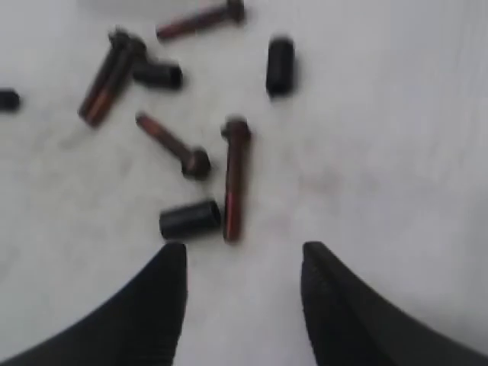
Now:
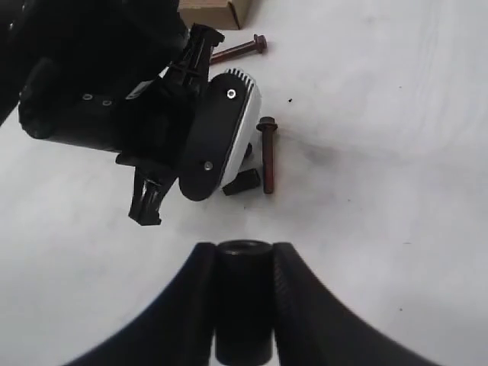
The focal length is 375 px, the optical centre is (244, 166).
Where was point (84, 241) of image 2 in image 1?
out of view
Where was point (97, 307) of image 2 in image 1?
out of view
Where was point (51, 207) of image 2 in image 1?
out of view
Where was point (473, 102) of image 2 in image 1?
out of view
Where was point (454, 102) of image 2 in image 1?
out of view
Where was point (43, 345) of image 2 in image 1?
out of view
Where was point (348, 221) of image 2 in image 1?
hidden
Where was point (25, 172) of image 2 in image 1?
out of view
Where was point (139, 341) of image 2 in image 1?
on the gripper
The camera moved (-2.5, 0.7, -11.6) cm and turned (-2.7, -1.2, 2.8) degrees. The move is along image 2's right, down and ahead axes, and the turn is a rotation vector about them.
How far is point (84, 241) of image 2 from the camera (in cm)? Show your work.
Same point in image 1: out of view, so can't triangulate
Estimated depth ≈ 38.6 cm
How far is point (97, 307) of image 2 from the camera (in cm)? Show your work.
Same point in image 1: out of view, so can't triangulate
Estimated depth ≈ 35.4 cm
